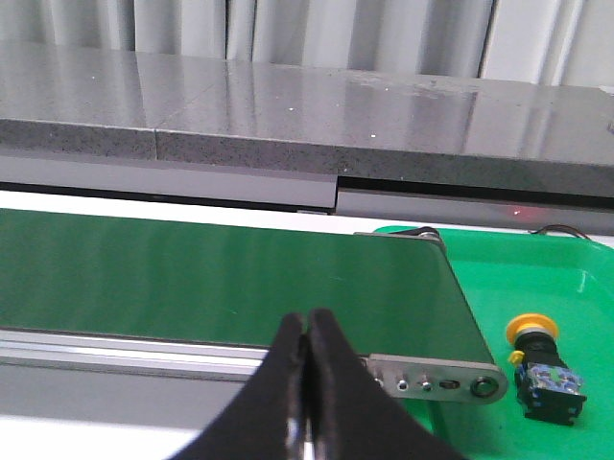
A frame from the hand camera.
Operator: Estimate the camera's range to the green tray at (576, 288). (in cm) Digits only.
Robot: 47.8
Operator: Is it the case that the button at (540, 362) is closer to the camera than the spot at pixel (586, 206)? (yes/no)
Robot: Yes.
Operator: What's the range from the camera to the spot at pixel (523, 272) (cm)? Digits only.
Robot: 49.9
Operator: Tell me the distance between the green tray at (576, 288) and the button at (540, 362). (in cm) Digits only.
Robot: 18.4
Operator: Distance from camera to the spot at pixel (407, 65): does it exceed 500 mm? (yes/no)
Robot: Yes.
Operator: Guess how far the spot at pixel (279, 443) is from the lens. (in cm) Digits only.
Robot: 6.4
